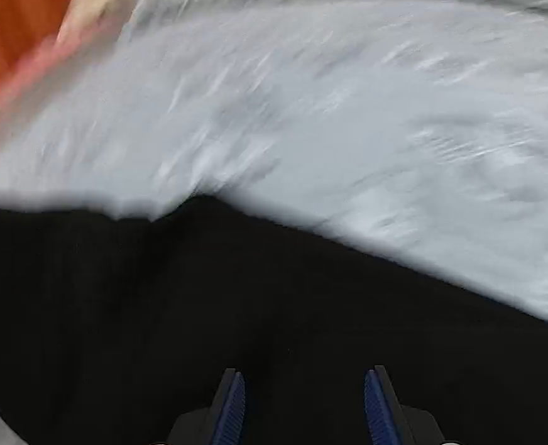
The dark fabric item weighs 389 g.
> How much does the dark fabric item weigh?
389 g
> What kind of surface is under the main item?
A wrinkled, shiny silvery-grey covering
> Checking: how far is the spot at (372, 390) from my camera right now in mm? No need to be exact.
101 mm.
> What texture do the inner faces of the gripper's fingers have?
Fine ridges
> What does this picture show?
A blurry close-up of a black piece of fabric lying on a shiny, wrinkled silvery-grey covering, with the blue-tipped fingers of a gripper at the bottom edge.
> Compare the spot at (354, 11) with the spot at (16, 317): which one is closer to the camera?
The spot at (16, 317).
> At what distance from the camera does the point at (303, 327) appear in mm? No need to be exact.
209 mm.
